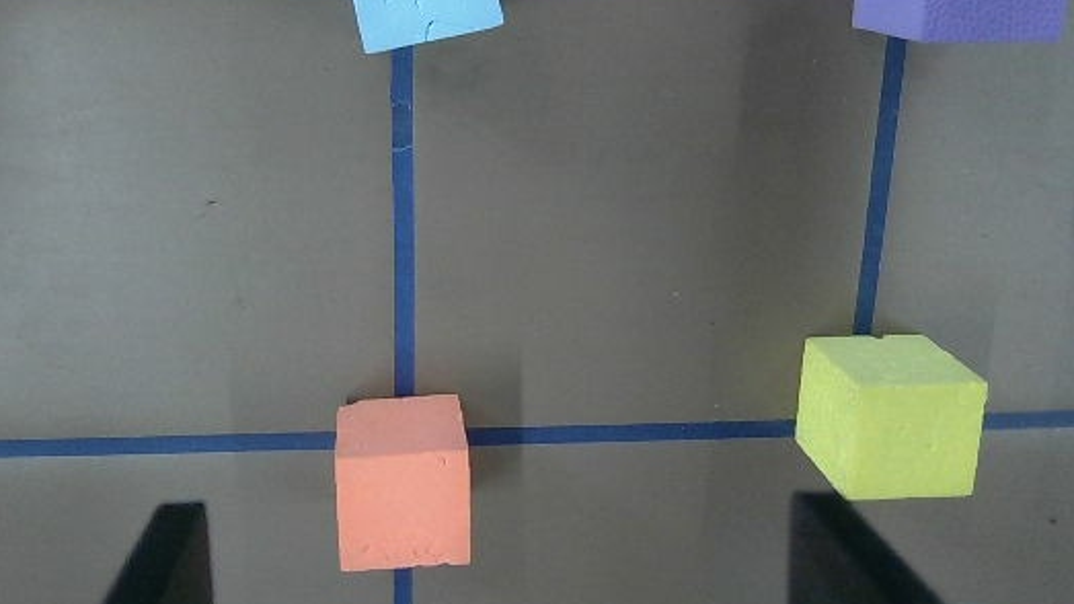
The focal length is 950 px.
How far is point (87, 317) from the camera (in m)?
0.473
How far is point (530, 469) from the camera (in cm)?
50.5
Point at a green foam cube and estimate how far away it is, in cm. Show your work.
Position in the image: (892, 409)
Endpoints: (797, 417), (982, 417)
Size in pixels = 982 − 797 = 185 px
True size ≈ 8.6 cm
Depth = focal length × true size / size in pixels = 950 × 8.6 / 185 = 44.2 cm
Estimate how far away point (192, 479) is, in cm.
49.7
